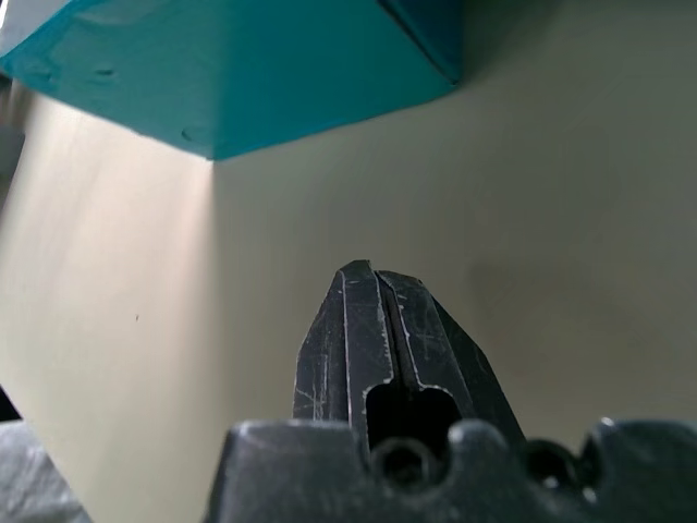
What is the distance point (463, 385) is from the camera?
0.203 feet

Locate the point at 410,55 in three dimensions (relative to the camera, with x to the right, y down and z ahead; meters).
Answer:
(0.016, -0.049, 0.103)

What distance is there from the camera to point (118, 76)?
0.138 m

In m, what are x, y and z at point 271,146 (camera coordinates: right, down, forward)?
(-0.030, -0.047, 0.178)

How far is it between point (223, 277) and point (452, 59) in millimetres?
126

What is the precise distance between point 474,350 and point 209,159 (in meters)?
0.178

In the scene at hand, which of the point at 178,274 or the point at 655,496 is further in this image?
the point at 178,274

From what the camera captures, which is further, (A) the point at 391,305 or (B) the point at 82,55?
(B) the point at 82,55

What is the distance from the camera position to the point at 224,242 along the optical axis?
0.194 m

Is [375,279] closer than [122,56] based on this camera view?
Yes

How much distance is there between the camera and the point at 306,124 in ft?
0.502

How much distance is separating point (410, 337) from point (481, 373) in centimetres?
1.2

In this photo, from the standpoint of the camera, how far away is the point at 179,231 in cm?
22.0

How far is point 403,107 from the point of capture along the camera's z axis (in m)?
0.127

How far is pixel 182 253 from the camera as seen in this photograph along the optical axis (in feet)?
0.701

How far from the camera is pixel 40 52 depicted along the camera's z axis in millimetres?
125

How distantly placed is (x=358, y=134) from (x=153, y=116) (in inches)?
3.28

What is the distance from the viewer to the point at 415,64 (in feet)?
0.350

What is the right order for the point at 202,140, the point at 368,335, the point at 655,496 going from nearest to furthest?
the point at 655,496 → the point at 368,335 → the point at 202,140

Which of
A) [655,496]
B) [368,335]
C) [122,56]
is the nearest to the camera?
[655,496]

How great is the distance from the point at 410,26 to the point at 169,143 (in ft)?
0.441

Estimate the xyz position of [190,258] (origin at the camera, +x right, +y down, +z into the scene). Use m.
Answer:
(-0.075, -0.001, 0.208)
